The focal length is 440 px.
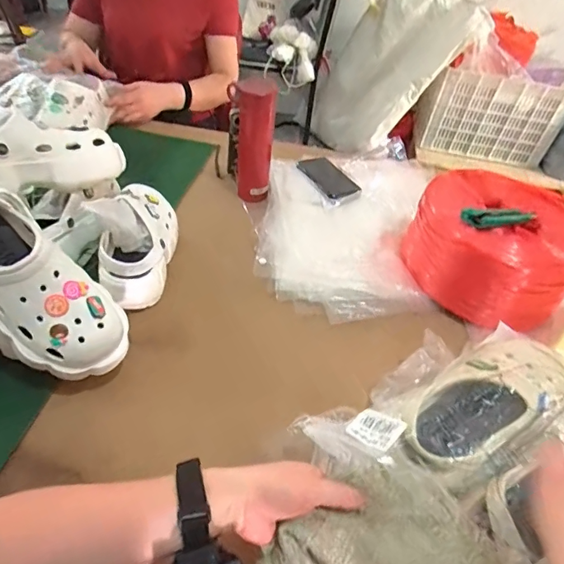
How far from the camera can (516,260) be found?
0.674 m

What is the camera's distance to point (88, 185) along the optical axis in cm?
68.9

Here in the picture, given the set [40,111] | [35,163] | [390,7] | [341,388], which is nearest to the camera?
[35,163]

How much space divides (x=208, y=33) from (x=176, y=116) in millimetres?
209

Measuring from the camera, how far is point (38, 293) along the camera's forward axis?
1.597 feet

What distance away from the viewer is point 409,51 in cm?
202.5

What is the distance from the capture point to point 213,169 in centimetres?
96.4

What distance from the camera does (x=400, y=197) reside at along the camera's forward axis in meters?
0.923

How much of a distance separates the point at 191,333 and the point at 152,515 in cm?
36.3

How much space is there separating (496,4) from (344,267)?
1.967 meters

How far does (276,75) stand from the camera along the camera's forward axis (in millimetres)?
2102

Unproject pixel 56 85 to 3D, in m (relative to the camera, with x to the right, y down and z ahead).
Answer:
(-0.440, -0.381, 0.883)

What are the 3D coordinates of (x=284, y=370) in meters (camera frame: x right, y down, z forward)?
(0.004, 0.145, 0.715)

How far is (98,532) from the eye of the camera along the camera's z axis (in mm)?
319

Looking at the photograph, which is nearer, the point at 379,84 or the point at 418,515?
the point at 418,515

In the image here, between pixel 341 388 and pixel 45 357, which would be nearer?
pixel 45 357

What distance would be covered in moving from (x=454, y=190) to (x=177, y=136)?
633 millimetres

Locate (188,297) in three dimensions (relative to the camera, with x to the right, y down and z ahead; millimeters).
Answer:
(-151, 27, 709)

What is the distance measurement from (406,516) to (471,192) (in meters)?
0.578

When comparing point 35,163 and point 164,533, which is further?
point 35,163

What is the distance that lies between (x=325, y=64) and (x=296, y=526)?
7.491 ft

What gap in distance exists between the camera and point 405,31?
79.22 inches

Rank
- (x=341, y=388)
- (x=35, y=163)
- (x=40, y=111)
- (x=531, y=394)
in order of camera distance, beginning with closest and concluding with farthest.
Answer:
(x=531, y=394) → (x=35, y=163) → (x=341, y=388) → (x=40, y=111)
